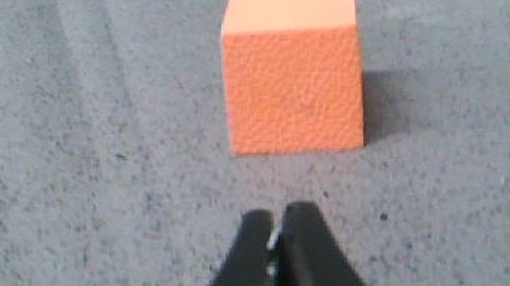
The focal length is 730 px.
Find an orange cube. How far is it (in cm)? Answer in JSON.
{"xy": [290, 33], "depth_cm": 31.0}
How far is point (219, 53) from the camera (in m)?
0.449
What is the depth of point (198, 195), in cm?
31.1
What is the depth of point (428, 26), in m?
0.465
